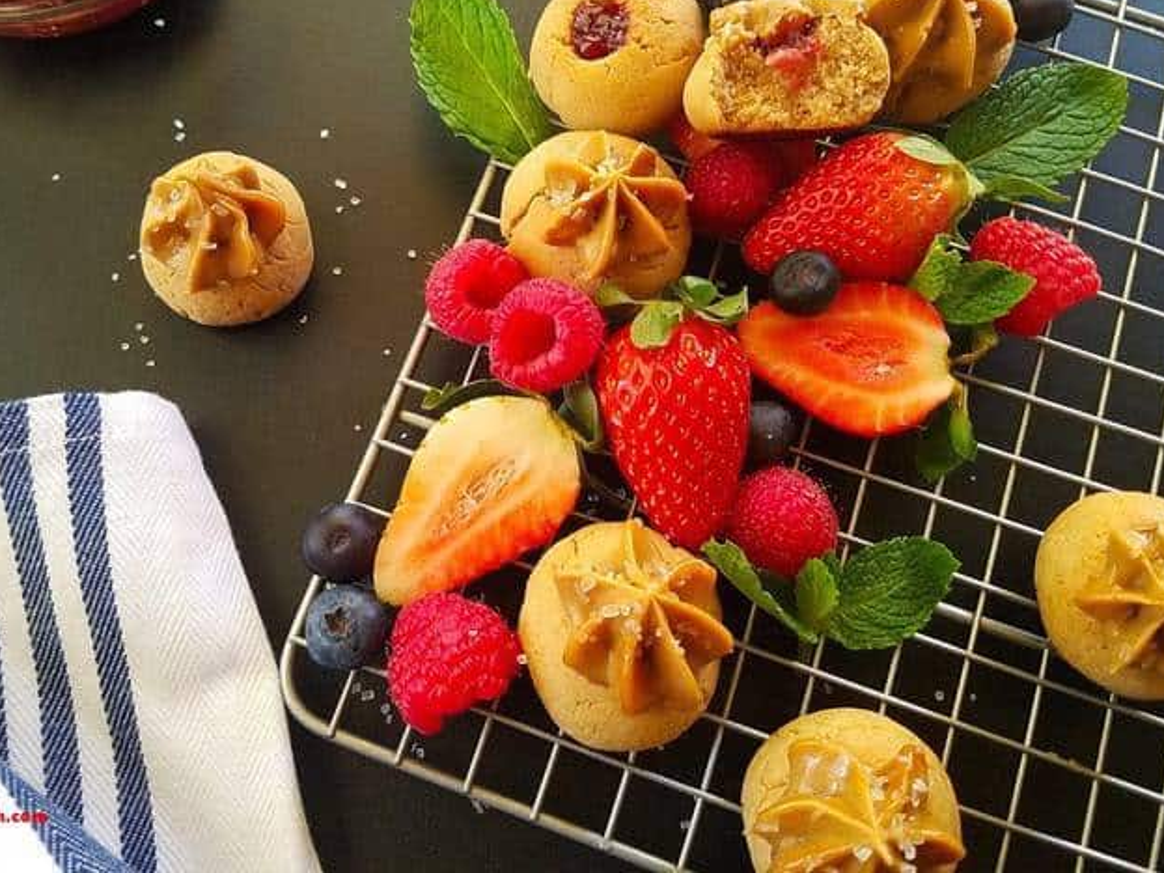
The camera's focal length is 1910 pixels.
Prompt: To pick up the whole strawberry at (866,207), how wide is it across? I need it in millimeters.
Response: 27

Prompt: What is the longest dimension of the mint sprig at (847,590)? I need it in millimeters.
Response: 44

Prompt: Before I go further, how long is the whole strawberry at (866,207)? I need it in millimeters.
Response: 45

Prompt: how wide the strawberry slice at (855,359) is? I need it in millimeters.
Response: 29

